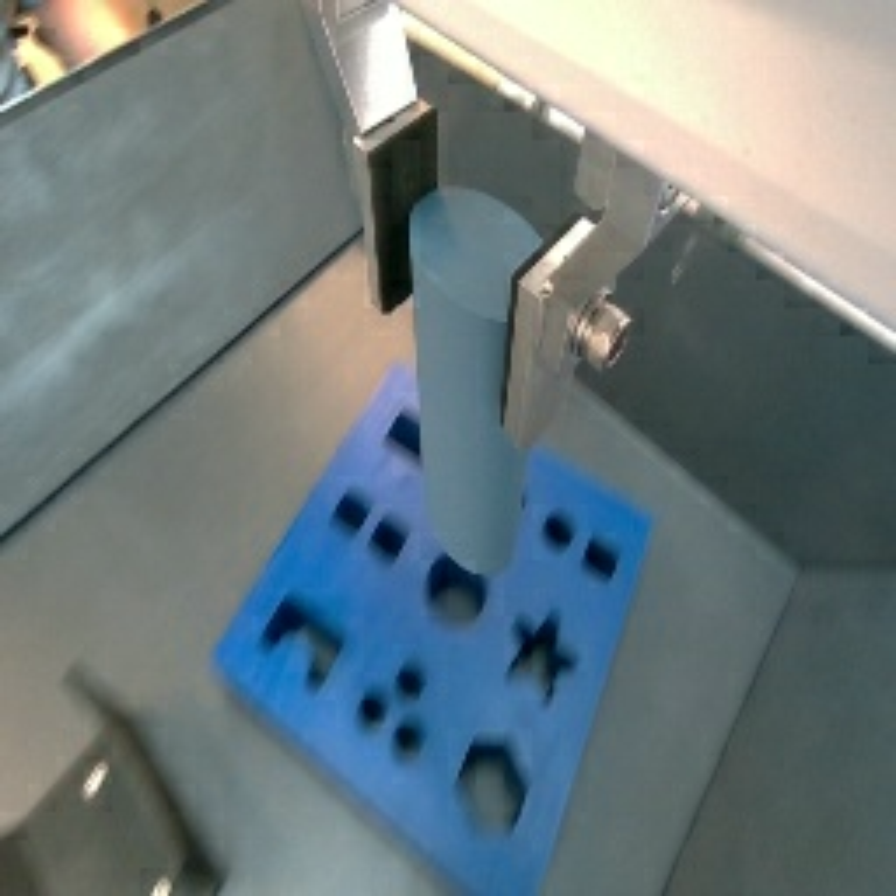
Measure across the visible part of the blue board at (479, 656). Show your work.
Actual size ~ 22.9 cm
Edges: (285, 536), (588, 724)
Size in pixels = sqrt((588 - 285)**2 + (724 - 536)**2) = 357 px
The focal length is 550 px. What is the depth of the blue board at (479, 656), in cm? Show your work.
Distance from the camera = focal length * actual size / size in pixels = 550 * 22.9 / 357 = 35.3 cm
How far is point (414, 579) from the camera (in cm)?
38.5
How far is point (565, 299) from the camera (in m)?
0.103
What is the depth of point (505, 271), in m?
0.128
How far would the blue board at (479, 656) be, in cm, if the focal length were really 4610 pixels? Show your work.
Distance from the camera = focal length * actual size / size in pixels = 4610 * 22.9 / 357 = 295.7 cm
